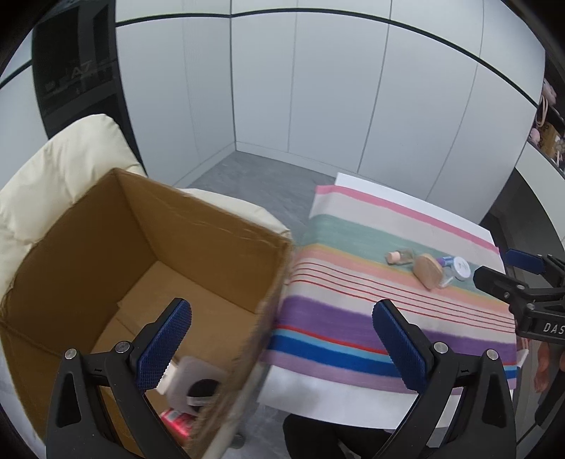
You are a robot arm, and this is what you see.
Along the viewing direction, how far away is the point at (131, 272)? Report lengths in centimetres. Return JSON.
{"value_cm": 32}
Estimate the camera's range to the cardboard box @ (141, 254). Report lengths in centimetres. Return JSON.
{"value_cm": 34}
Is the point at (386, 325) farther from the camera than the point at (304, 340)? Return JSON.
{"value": false}
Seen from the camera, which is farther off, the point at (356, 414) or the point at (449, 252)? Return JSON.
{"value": "point at (449, 252)"}
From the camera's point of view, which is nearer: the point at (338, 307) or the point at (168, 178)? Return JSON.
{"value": "point at (338, 307)"}
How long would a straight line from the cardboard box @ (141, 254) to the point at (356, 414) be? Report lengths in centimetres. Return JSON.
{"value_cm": 43}
